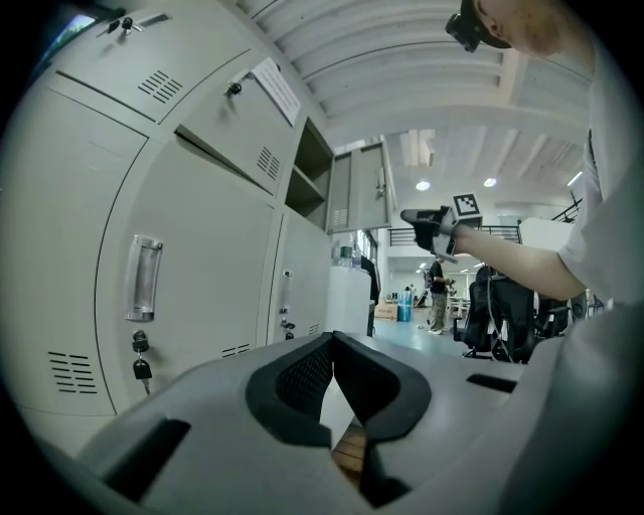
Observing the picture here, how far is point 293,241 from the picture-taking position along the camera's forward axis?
418mm

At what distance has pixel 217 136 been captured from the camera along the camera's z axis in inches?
7.86

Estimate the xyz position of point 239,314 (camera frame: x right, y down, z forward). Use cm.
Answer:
(-16.9, 11.3, 26.7)

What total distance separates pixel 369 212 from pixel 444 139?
4837 mm

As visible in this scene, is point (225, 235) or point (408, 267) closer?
point (225, 235)

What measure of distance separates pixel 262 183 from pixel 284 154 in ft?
0.451

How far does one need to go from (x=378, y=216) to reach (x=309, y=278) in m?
0.330

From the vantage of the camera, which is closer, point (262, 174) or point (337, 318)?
point (262, 174)

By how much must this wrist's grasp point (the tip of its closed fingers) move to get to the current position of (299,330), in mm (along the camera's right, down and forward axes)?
(-87, 167, 318)

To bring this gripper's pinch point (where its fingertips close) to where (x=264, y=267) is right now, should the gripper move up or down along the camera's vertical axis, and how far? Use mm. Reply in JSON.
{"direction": "up", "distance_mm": 32}

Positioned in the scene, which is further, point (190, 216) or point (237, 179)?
point (237, 179)

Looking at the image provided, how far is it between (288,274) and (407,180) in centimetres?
598.0

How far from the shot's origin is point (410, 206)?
5520 mm

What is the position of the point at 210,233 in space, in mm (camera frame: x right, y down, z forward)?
(-195, -40, 221)

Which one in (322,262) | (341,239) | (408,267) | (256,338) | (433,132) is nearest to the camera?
(256,338)

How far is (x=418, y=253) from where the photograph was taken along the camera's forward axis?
5.026m

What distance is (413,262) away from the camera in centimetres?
504.7

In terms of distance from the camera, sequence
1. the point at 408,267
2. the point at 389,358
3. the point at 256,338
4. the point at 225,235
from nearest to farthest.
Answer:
the point at 389,358 < the point at 225,235 < the point at 256,338 < the point at 408,267

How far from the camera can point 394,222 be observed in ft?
18.675

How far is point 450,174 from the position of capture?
12.502 feet

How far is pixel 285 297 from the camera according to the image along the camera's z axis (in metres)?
0.383

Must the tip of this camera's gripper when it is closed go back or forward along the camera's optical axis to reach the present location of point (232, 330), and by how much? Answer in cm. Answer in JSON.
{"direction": "forward", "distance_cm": 13.9}

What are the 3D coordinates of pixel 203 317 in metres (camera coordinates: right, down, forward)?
(-0.201, 0.099, 0.202)

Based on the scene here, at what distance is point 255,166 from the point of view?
0.959 ft

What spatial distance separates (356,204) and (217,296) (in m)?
0.544

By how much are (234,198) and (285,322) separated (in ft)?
1.018

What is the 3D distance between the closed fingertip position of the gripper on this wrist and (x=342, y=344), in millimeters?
18
